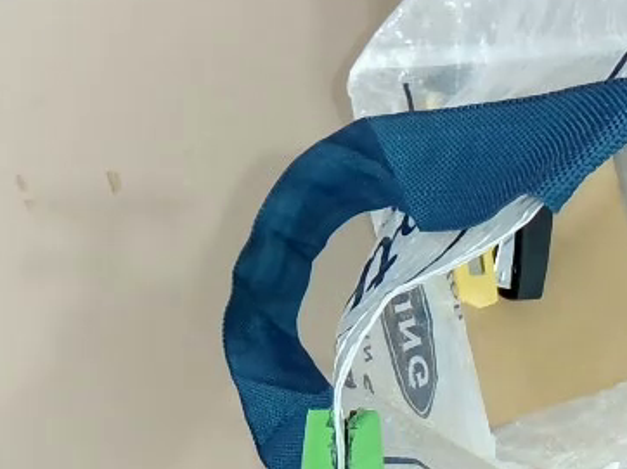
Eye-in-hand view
**Question:** If I'm looking through this camera, how far away is the spot at [109, 447]? Round it. Tell me briefly.
**Answer:** The spot at [109, 447] lies at roughly 36 centimetres from the camera.

**Question:** If I'm looking through this camera, how far away is the spot at [7, 400]? Round it. Tell me briefly.
**Answer:** The spot at [7, 400] lies at roughly 35 centimetres from the camera.

**Question:** If I'm looking through this camera, how far away is the spot at [82, 234]? Round it. Tell me briefly.
**Answer:** The spot at [82, 234] lies at roughly 36 centimetres from the camera.

**Question:** If I'm looking through this camera, how far away is the spot at [220, 42]? Round it. Tell me briefly.
**Answer:** The spot at [220, 42] lies at roughly 37 centimetres from the camera.

**Question:** If I'm looking through this camera, how far away is the spot at [283, 167]? Round it. Tell me briefly.
**Answer:** The spot at [283, 167] lies at roughly 37 centimetres from the camera.

**Question:** If I'm looking through this camera, how far away is the spot at [64, 101]? Round it. Tell me briefly.
**Answer:** The spot at [64, 101] lies at roughly 35 centimetres from the camera.

